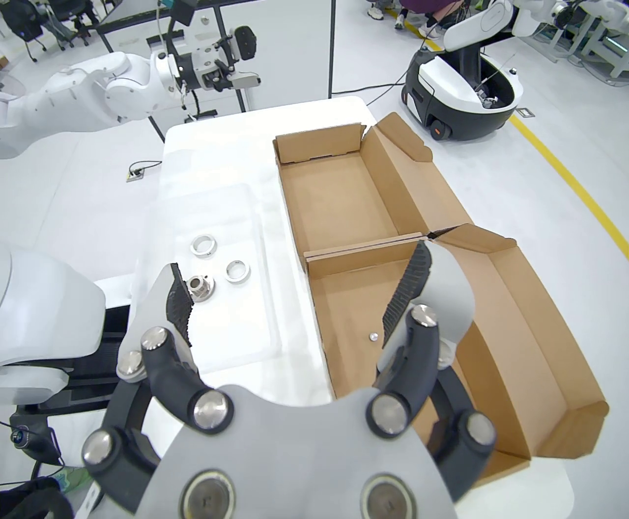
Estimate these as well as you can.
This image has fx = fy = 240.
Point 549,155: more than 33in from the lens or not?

yes

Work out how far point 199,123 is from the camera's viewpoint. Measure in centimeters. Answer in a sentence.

From the viewpoint of this photo, point 199,123 is 68.9cm away.

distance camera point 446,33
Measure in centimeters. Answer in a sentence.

The camera sees point 446,33 at a depth of 137.4cm.

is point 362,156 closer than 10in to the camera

no

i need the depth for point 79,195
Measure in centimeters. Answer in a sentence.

Point 79,195 lies at roughly 149.7cm from the camera.

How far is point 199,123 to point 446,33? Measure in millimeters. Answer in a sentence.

The distance separating point 199,123 and point 446,33 is roughly 1718mm.

